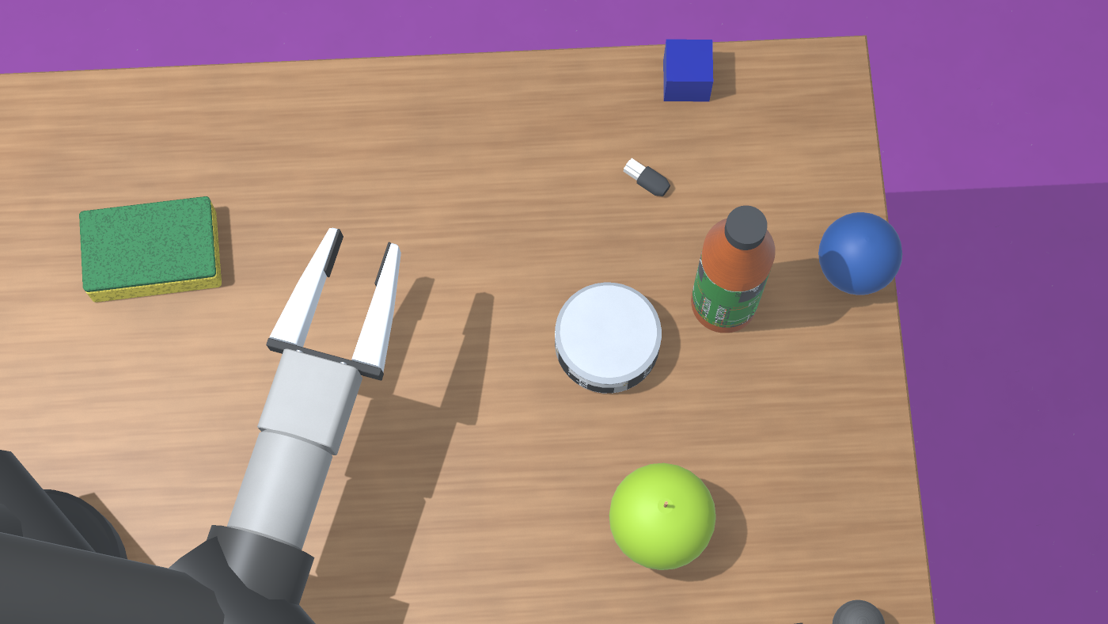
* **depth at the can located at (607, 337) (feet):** 4.6
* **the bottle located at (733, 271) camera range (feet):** 4.3
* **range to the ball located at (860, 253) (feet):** 4.6
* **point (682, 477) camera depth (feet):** 4.4
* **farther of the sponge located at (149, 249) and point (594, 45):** point (594, 45)
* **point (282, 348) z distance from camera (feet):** 4.3
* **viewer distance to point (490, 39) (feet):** 7.5
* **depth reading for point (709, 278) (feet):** 4.4
